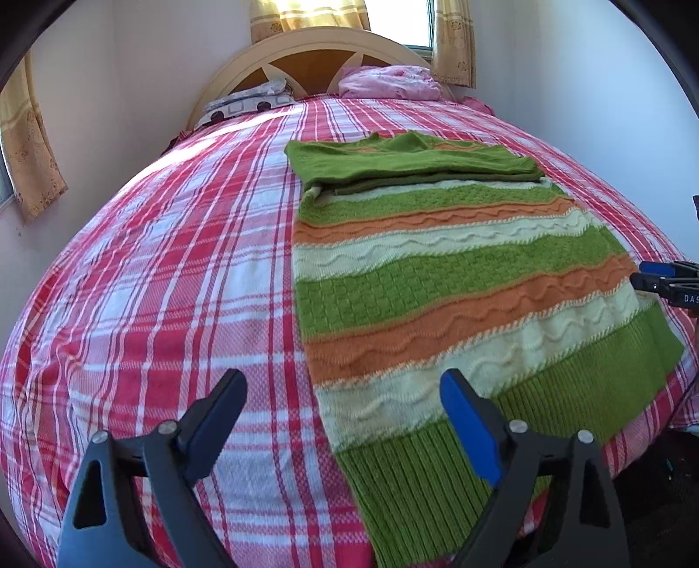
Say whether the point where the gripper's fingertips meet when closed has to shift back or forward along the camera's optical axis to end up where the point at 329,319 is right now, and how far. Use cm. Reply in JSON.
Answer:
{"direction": "forward", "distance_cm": 4.5}

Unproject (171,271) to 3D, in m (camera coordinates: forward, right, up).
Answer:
(0.238, -0.177, 0.029)

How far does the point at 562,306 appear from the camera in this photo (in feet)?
0.50

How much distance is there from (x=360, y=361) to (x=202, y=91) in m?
2.08

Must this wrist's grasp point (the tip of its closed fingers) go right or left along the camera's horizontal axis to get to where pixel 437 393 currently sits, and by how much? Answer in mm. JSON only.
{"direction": "right", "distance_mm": 53}

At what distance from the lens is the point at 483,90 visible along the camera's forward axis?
1374mm

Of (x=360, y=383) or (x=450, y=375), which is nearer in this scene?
(x=450, y=375)

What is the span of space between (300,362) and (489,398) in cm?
11.6

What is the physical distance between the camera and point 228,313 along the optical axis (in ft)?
0.63

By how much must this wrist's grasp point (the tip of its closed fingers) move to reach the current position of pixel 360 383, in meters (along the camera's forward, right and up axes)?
(0.015, 0.011, -0.013)

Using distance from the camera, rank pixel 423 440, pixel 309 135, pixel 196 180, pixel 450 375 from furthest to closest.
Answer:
pixel 309 135, pixel 196 180, pixel 423 440, pixel 450 375

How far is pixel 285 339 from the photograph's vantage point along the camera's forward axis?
0.17 metres

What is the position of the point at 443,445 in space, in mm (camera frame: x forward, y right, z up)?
(118, 53, -77)

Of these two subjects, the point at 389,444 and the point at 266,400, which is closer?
the point at 389,444

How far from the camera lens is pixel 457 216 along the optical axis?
9.58 inches

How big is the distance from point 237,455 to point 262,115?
50.80 inches

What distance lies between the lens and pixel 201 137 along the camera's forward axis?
87.6 centimetres

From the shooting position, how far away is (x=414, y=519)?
95mm

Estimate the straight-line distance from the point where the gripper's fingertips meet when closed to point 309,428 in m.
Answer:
0.04

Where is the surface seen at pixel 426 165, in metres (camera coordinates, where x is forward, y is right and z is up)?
(0.304, 0.110, 0.172)

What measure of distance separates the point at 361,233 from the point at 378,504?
0.21 m

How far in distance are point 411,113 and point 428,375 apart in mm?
872

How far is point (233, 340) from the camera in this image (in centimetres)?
17.4

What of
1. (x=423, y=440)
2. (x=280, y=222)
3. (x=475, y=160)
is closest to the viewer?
(x=423, y=440)

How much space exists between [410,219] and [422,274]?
0.08 m

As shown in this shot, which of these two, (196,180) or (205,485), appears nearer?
(205,485)

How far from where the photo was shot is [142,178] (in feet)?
1.97
